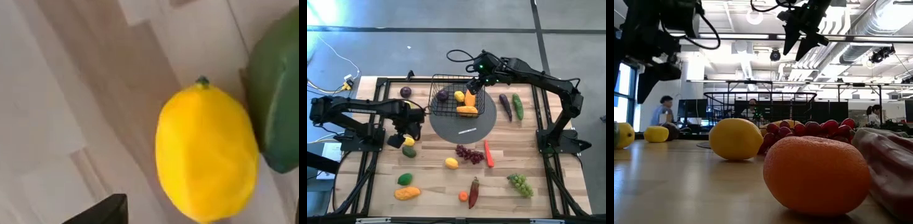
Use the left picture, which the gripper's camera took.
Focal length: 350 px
- So how far away from us is the yellow lemon near [207, 154] in this picture in inches?
- Approximately 6.0 inches
- Before I pick it up, is the yellow lemon near [207, 154] wider than 0.8 inches? (yes/no)
- Yes
